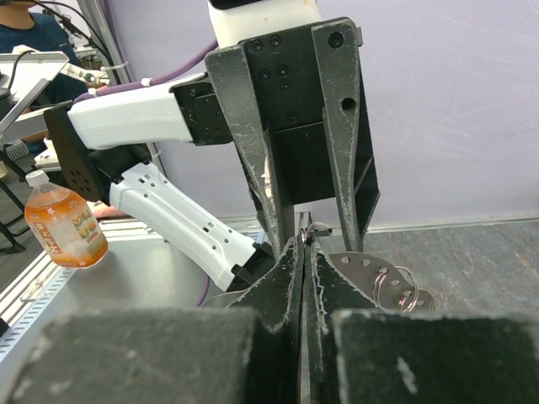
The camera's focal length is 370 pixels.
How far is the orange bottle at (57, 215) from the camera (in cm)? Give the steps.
Actual span: about 20.2 cm
Edges: (30, 172), (90, 265)
Apparent span = sqrt((90 - 30)^2 + (265 - 172)^2) = 111 px
Distance from the camera = focal length * actual span / apparent span = 370 * 20.2 / 111 = 67.3 cm
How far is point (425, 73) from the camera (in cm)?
62.4
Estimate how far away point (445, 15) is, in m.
0.572
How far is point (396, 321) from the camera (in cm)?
3.3
